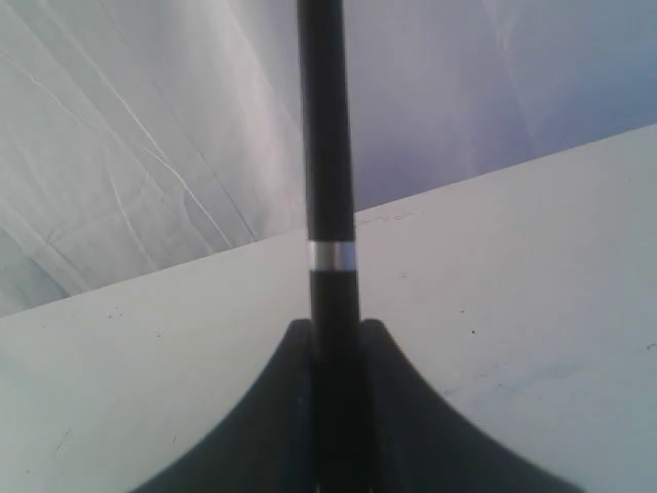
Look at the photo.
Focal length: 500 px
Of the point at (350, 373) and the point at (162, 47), the point at (162, 47) is higher.
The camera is 10.8 in above the table.
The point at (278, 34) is 7.9 in above the table.
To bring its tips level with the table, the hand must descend 7.6 in.
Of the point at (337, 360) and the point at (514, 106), the point at (514, 106) is lower.
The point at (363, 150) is 1.4 in above the table.
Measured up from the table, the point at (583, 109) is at 0.0 in.
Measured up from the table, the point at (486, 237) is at 0.0 in.
